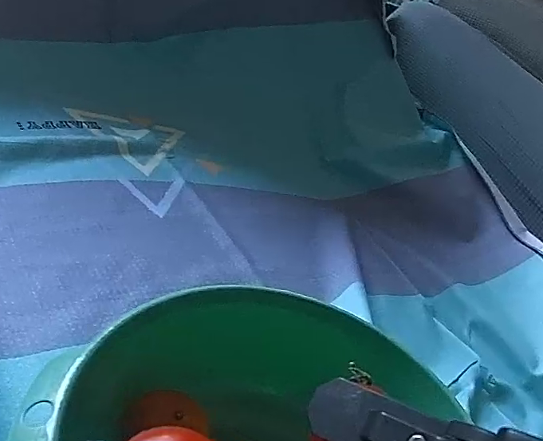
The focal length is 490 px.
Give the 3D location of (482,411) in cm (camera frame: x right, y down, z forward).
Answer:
(20.2, 16.1, 39.8)

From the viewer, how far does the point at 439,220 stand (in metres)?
0.61

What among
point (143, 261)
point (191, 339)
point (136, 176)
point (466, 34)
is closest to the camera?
point (191, 339)

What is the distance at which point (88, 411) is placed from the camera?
0.17 metres

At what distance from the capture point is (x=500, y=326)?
51.0cm

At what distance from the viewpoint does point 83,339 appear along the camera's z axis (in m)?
0.26

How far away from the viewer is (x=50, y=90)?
485 mm

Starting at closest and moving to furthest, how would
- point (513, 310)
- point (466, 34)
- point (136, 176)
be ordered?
point (136, 176)
point (513, 310)
point (466, 34)

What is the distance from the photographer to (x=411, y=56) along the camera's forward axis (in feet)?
2.53

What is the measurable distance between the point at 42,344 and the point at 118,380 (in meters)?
0.08

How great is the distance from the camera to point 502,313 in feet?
1.72

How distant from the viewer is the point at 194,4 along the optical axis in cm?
55.4

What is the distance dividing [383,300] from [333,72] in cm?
32.4

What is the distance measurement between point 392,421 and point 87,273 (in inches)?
9.73

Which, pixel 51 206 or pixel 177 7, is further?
pixel 177 7

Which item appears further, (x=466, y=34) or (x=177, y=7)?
(x=466, y=34)

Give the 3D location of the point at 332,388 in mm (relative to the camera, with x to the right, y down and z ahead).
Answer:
(18, 46, 132)

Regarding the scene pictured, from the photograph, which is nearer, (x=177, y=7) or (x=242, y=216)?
(x=242, y=216)

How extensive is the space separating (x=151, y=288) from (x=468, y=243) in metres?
0.44

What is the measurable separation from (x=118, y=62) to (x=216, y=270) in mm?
318

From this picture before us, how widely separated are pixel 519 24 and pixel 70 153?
2.721 feet

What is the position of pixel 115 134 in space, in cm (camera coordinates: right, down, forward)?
(-15.6, -9.3, 48.2)

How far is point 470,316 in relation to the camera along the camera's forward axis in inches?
20.45
